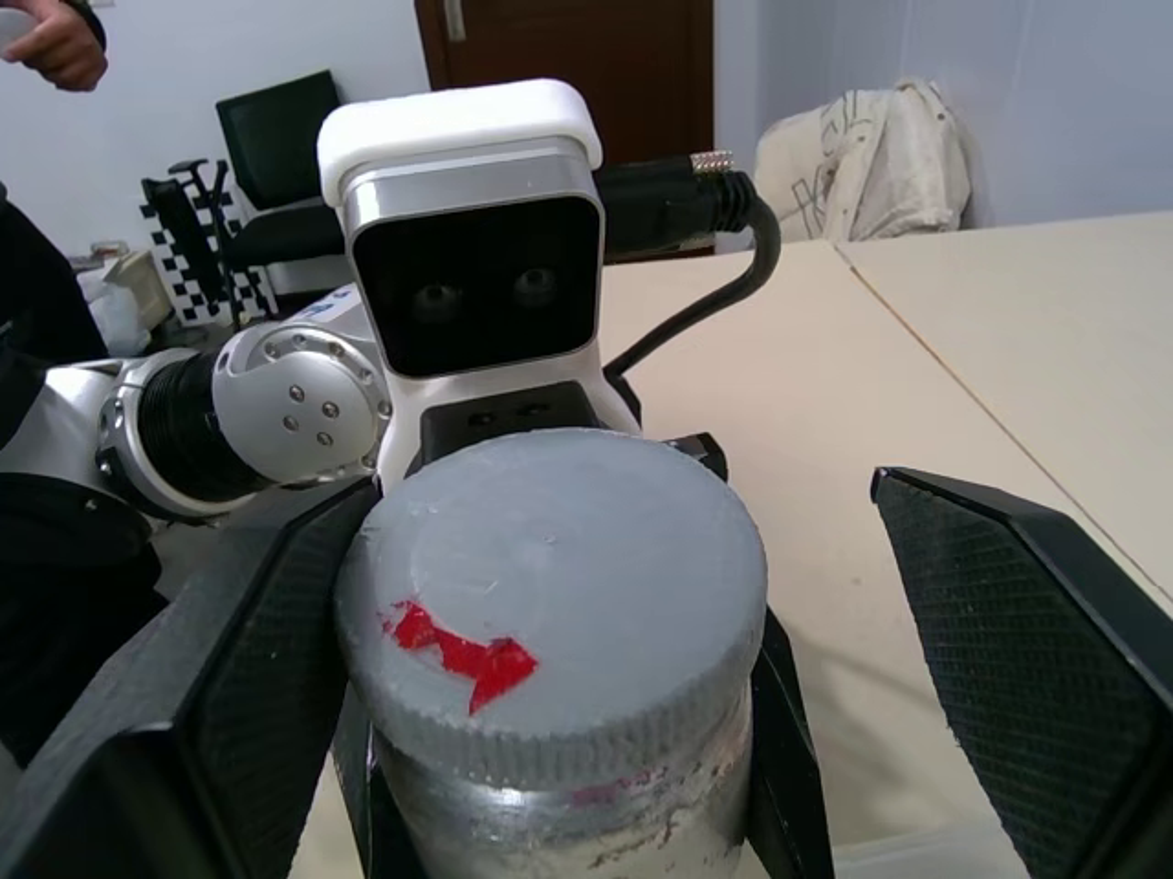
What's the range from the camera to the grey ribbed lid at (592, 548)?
7.8 centimetres
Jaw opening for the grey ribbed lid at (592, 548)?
4.5 centimetres
